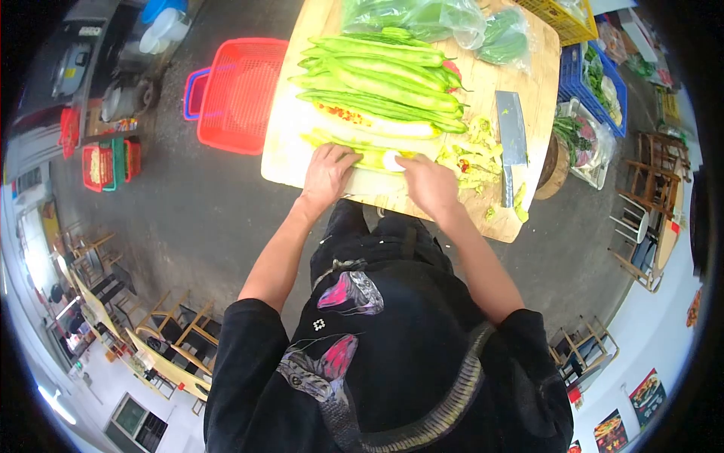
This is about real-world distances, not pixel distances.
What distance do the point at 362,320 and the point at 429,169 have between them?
10.69 inches

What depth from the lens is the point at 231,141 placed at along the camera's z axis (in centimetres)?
75.7

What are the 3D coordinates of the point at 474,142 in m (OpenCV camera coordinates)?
(0.300, -0.203, 0.501)

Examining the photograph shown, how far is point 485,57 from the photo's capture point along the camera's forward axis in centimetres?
39.8

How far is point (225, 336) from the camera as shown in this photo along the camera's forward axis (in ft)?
0.842

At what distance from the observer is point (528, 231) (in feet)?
4.552

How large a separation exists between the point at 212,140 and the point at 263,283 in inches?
27.37

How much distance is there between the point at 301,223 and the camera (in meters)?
0.423

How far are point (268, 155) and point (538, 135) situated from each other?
766 millimetres

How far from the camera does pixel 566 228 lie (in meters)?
1.386

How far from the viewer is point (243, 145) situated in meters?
0.761

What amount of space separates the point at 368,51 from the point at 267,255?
450mm

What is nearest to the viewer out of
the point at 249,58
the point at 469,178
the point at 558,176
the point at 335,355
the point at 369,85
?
the point at 335,355

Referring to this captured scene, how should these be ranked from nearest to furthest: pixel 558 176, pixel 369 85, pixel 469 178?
1. pixel 369 85
2. pixel 469 178
3. pixel 558 176

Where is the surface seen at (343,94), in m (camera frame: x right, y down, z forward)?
(-0.023, -0.269, 0.431)

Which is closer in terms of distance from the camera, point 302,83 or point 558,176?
point 302,83

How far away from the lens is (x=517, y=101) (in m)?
0.452

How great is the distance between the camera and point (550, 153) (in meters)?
0.825

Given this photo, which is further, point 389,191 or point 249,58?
point 249,58

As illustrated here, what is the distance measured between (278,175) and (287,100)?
0.666 ft

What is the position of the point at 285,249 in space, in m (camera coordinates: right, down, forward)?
(-0.117, 0.044, 0.382)

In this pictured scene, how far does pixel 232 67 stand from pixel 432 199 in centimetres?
92.3
